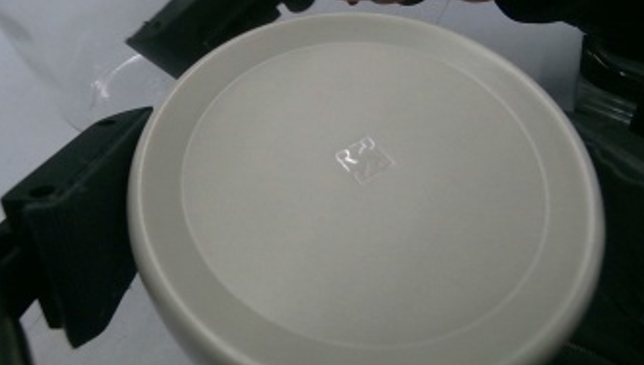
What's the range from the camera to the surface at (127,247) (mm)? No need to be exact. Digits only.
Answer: 79
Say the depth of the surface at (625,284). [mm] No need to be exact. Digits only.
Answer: 74
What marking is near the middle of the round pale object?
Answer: A small shiny diamond-shaped logo with letters
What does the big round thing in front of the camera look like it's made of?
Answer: It looks like smooth, off-white plastic.
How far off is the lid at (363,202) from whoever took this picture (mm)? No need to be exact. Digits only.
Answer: 74
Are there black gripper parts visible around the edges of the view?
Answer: Yes, dark gripper parts show at the left and along the top.
